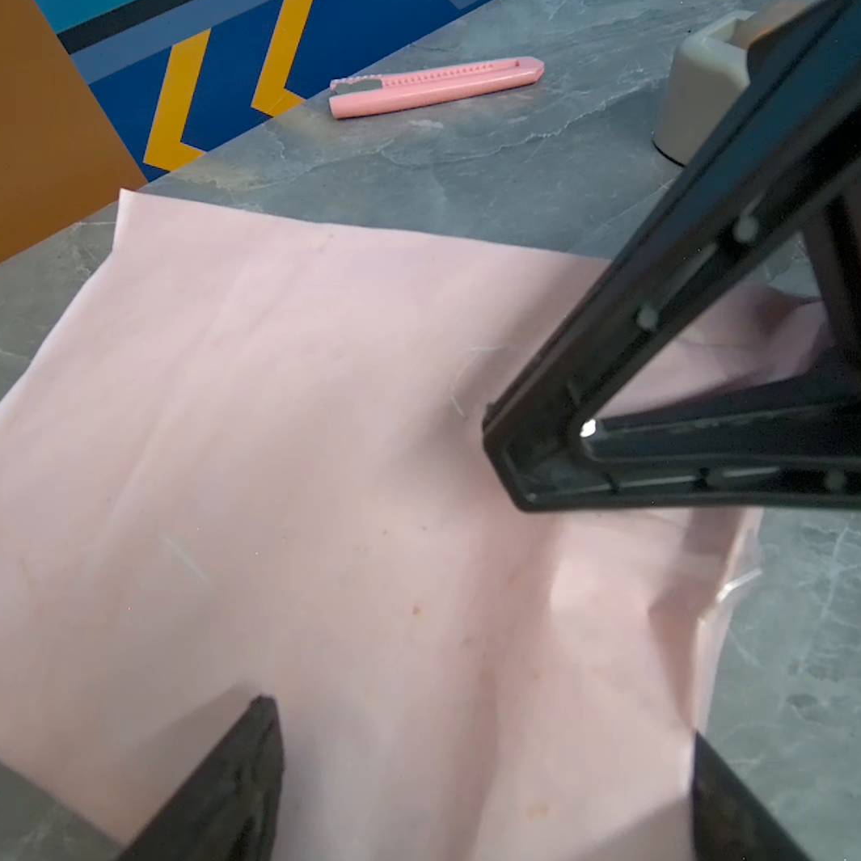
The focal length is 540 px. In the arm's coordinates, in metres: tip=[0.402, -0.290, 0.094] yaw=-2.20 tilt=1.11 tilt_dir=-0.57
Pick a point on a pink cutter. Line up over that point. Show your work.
Pink cutter: pixel (371, 93)
Going straight down, the gripper lands at: (458, 733)
Gap right in the image ≈ -0.061 m
Gap up in the image ≈ 0.356 m
Image right, in the arm's axes = (cos(yaw), sin(yaw)) = (cos(-2.20), sin(-2.20)) = (-0.589, -0.808)
Image up, in the arm's axes = (-sin(yaw), cos(yaw)) = (0.808, -0.589)
Move = gap right · image right + gap up · image up = -0.061 · (-0.589, -0.808) + 0.356 · (0.808, -0.589) = (0.324, -0.160) m
Target = tip + move = (0.402, -0.290) + (0.324, -0.160) = (0.726, -0.450) m
Distance to move = √(0.324² + (-0.160)²) = 0.361 m
Lined up before moving (within 0.02 m)? 0.361 ≥ 0.02, so no
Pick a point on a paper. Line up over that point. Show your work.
Paper: pixel (220, 517)
Going straight down, the gripper lands at: (458, 733)
Gap right in the image ≈ -0.054 m
Gap up in the image ≈ 0.041 m
Image right, in the arm's axes = (cos(yaw), sin(yaw)) = (cos(-2.20), sin(-2.20)) = (-0.589, -0.808)
Image up, in the arm's axes = (-sin(yaw), cos(yaw)) = (0.808, -0.589)
Move = gap right · image right + gap up · image up = -0.054 · (-0.589, -0.808) + 0.041 · (0.808, -0.589) = (0.065, 0.019) m
Target = tip + move = (0.402, -0.290) + (0.065, 0.019) = (0.467, -0.271) m
Distance to move = √(0.065² + 0.019²) = 0.068 m
Lined up before moving (within 0.02 m)? 0.068 ≥ 0.02, so no
